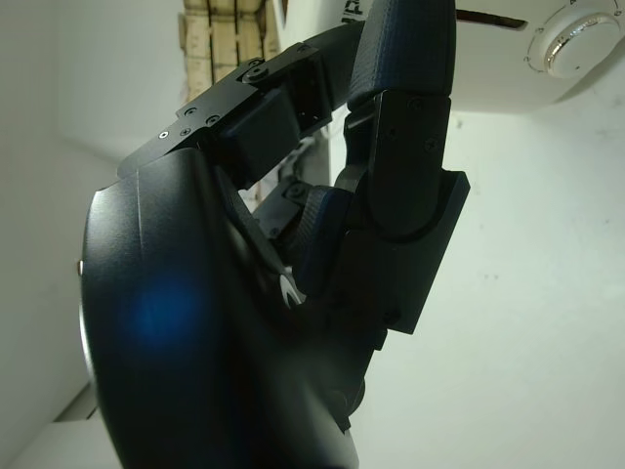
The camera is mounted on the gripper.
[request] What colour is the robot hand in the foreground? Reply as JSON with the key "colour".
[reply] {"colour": "black"}
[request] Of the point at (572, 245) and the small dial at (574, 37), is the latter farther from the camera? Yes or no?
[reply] no
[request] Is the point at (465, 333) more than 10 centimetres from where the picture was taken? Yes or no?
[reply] yes
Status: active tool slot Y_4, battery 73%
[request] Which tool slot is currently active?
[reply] Y_4
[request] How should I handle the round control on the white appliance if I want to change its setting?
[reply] Grip it and turn gently
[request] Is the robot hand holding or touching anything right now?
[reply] It doesn't appear to be holding anything, though its fingertips are close to a white appliance.
